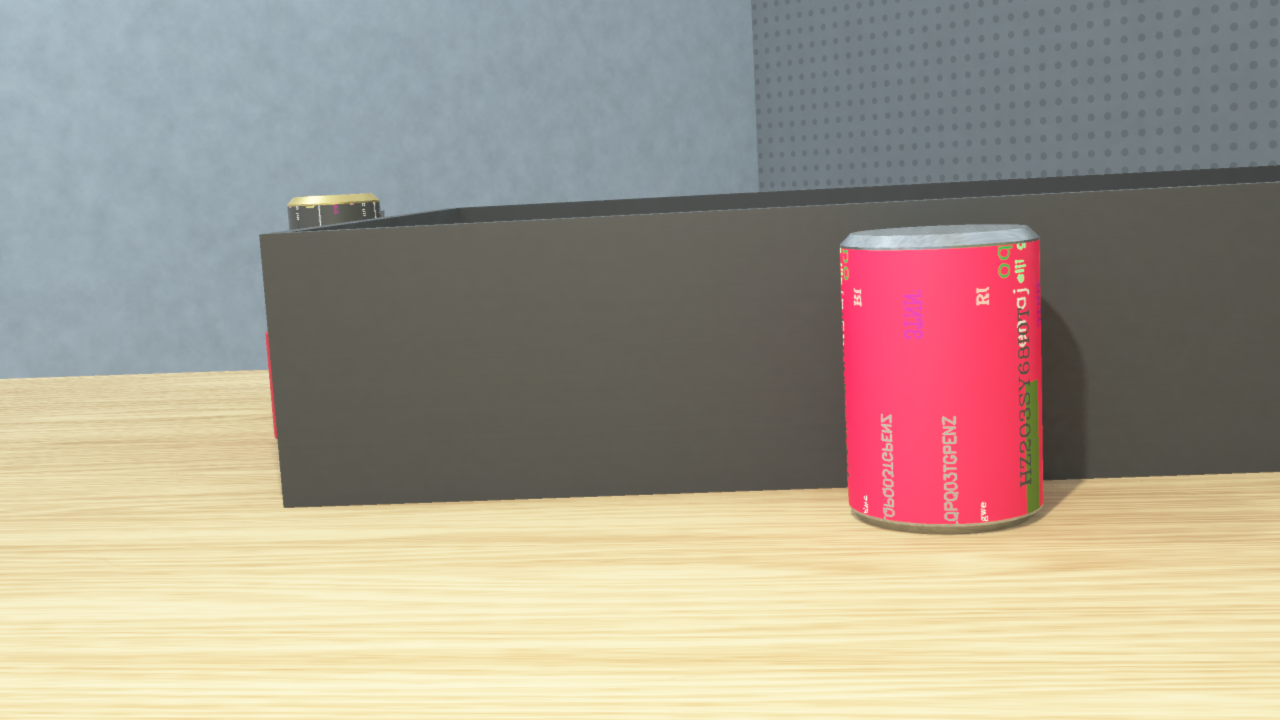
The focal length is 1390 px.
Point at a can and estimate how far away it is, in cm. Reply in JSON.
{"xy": [943, 377], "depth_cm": 49.7}
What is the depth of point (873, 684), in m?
0.367
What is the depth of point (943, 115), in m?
4.565
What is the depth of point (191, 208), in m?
3.745
